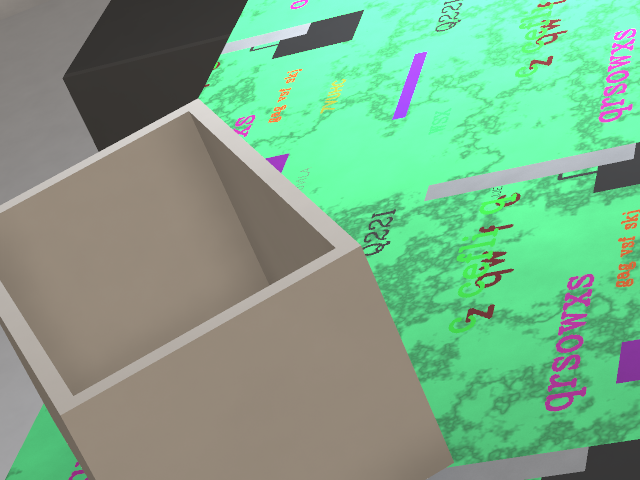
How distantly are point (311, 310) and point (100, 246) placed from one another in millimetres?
299

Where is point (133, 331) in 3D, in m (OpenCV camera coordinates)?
(-0.137, 0.067, 1.446)

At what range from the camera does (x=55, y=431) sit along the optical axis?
56.74 inches

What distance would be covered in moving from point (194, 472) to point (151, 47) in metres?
1.951

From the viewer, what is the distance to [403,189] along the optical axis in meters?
1.551

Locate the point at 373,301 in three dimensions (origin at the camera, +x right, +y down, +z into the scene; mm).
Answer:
(32, 37, 1172)

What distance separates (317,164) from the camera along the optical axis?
164.0cm

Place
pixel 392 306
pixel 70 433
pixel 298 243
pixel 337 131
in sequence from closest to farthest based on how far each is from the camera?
1. pixel 70 433
2. pixel 298 243
3. pixel 392 306
4. pixel 337 131

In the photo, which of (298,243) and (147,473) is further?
(298,243)

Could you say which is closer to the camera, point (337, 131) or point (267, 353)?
point (267, 353)

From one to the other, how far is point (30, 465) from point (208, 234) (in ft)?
0.690

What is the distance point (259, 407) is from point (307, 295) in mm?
74

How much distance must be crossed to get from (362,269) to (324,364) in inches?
2.46

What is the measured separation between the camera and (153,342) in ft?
4.777

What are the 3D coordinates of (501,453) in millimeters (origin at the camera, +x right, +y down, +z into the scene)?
(113, 133, 1227)

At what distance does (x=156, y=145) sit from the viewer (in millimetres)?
1401

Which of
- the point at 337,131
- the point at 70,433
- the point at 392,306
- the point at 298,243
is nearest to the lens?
the point at 70,433

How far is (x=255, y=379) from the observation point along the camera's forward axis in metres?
1.160

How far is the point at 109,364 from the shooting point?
4.753 feet

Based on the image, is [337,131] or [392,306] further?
[337,131]

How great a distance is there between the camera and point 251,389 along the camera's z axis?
1.162m

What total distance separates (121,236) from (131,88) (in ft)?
5.542

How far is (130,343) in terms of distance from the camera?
4.754ft
